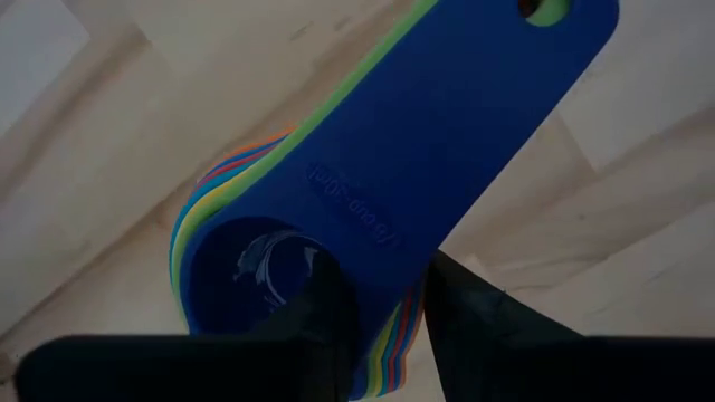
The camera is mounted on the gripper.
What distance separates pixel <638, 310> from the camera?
0.222 meters
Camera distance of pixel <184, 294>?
0.107 meters
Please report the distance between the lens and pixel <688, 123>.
0.188 meters
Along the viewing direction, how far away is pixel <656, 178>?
0.197 meters
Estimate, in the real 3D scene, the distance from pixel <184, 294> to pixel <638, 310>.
0.256 meters
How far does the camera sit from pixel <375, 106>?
0.079 meters
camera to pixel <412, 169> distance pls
0.081 meters
